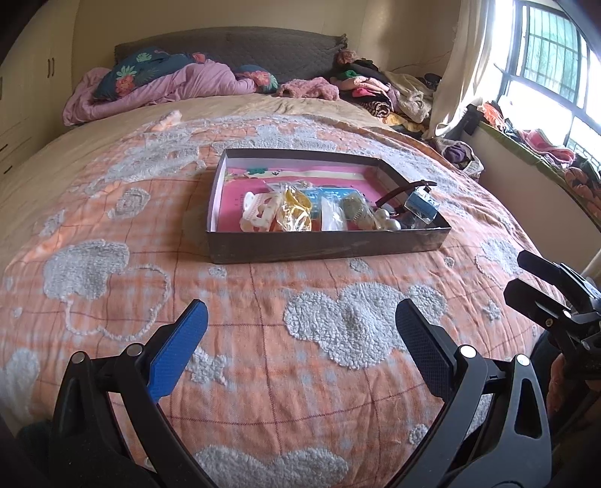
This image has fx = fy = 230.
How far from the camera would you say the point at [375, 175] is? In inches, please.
The depth is 17.2in.
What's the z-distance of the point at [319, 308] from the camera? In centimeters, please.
The depth is 20.2cm.
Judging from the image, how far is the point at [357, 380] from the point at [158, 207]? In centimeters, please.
30.9cm
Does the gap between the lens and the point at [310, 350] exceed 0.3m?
Nope.
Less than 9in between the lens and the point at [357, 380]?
Yep.
